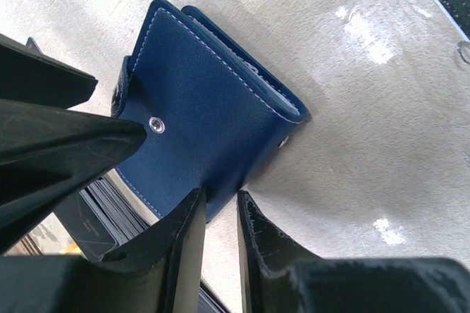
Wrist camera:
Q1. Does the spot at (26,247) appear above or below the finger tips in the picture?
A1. Below.

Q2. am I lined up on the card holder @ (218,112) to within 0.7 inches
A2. No.

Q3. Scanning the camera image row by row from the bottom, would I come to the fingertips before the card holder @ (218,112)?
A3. Yes.

